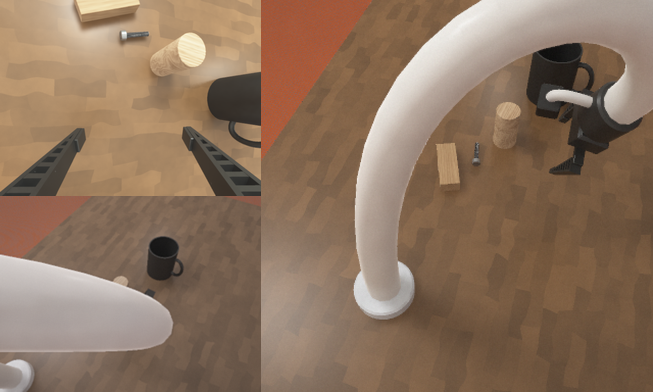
camera depth of the cylinder at pixel column 179, row 55	172 millimeters.
the block at pixel column 104, row 8 observed depth	201 millimeters.
the bolt at pixel column 125, row 35 camera range	217 millimeters.
the point at column 99, row 121 vs the point at column 180, row 45 farther	The point at column 99, row 121.
which nearer the point at column 143, row 138 vs the point at column 115, row 5	The point at column 115, row 5.
